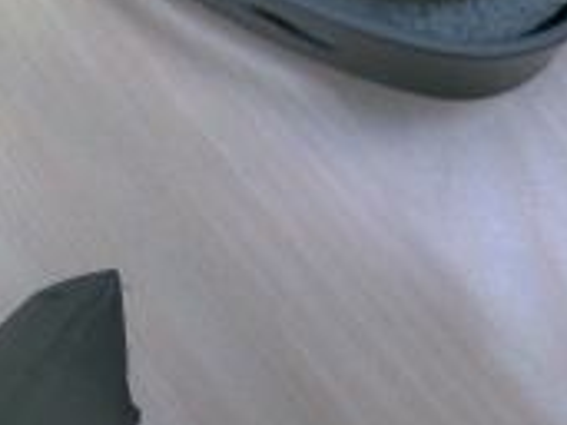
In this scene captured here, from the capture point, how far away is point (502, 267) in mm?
171

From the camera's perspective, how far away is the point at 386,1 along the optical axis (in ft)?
0.478

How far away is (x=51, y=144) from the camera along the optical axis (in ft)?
0.598

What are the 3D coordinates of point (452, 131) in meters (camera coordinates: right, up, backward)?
(0.041, 0.019, -0.173)

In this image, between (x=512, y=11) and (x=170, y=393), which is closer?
(x=512, y=11)

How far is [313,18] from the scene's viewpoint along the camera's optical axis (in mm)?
146

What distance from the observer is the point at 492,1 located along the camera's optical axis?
14.6cm

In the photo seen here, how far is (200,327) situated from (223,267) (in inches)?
0.63

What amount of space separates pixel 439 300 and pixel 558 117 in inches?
2.05

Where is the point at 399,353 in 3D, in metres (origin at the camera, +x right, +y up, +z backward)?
(0.029, -0.035, -0.173)

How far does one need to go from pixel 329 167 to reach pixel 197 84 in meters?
0.038

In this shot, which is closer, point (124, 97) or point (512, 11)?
point (512, 11)

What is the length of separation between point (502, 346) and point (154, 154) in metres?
0.097

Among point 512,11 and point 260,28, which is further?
point 260,28

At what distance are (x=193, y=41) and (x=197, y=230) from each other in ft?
0.150

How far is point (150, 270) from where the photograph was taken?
179 millimetres

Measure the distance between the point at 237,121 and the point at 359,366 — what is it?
67 mm

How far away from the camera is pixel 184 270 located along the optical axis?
0.178 m

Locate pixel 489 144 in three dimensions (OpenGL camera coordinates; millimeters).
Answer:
(49, 16, -172)

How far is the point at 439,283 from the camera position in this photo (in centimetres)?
17.2

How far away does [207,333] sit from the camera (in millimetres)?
177
